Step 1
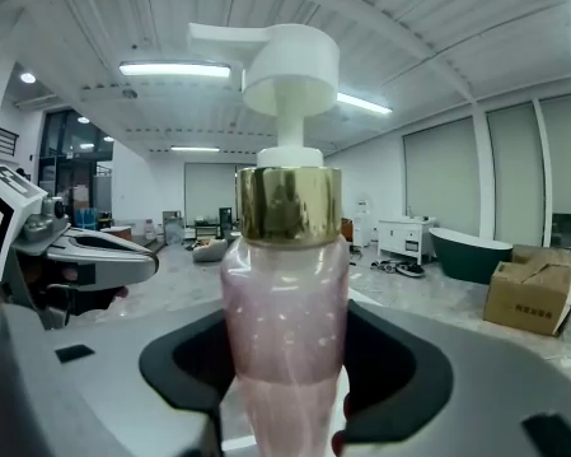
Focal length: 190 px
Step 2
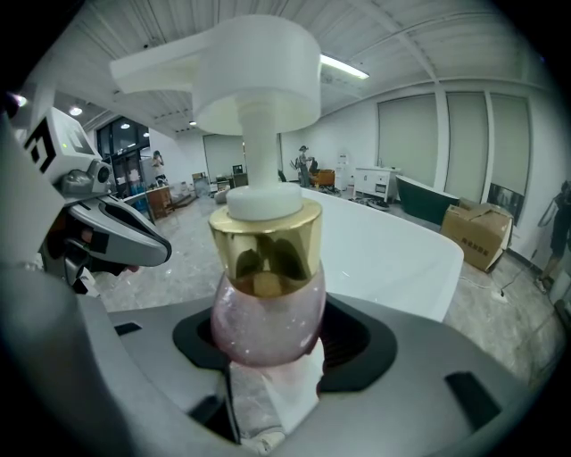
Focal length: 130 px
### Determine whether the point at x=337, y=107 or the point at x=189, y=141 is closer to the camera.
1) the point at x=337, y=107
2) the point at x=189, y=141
1)

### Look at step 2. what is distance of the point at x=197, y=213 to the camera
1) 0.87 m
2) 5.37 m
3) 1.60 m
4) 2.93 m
4)

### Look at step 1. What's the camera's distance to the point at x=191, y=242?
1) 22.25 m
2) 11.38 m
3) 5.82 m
3)

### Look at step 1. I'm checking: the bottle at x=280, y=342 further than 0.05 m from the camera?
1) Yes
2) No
1)

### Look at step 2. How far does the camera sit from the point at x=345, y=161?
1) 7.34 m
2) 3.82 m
2)

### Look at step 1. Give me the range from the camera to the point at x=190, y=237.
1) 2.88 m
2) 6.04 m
2)

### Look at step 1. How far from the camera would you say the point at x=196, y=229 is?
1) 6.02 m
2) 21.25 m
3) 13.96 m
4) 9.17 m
1)

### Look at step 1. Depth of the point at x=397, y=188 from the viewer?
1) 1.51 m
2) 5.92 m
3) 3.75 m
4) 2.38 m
3)

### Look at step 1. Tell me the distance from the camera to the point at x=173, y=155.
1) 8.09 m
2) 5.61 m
2)

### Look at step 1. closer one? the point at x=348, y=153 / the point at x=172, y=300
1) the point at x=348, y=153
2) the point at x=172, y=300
2)

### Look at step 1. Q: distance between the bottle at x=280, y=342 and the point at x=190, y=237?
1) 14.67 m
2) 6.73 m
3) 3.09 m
2)

